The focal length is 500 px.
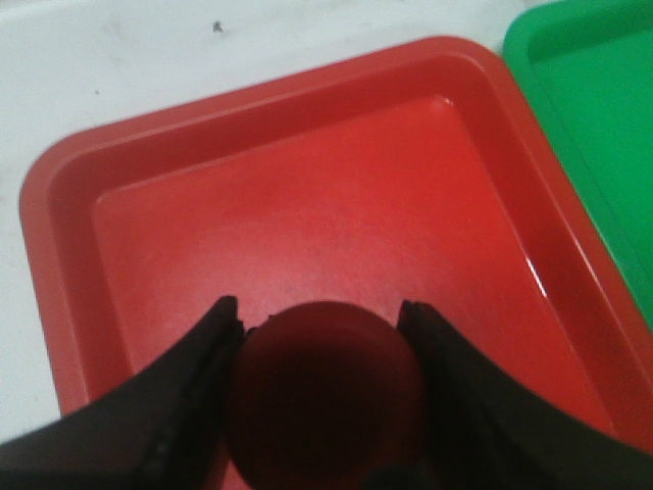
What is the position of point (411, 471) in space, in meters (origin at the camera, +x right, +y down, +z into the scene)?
(0.010, 0.031, 0.063)

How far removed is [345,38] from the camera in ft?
1.029

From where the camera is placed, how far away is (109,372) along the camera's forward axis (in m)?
0.233

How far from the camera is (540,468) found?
61 millimetres

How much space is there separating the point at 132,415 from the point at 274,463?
3.3cm

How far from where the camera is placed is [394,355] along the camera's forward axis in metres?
0.097

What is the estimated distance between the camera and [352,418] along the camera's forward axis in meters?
0.093

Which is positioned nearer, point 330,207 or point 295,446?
point 295,446

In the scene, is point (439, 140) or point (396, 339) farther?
point (439, 140)

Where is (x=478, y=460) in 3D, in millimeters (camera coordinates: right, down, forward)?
(23, 36, 77)

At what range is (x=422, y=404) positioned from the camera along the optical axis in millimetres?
98

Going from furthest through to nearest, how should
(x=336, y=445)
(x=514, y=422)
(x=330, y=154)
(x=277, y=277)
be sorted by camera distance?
(x=330, y=154)
(x=277, y=277)
(x=336, y=445)
(x=514, y=422)

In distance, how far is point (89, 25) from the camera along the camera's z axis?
305 millimetres

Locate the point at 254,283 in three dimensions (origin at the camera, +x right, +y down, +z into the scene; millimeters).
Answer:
(-38, 32, 263)

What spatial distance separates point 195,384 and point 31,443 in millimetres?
25

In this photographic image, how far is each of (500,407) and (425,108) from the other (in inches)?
9.72

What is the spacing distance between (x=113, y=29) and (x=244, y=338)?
0.261 meters

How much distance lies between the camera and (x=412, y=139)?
294 millimetres

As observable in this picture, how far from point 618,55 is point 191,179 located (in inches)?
10.97

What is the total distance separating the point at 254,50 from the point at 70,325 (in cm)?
18.5

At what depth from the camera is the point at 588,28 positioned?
0.307m

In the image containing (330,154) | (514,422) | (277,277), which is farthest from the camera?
(330,154)

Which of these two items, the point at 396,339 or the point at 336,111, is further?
the point at 336,111
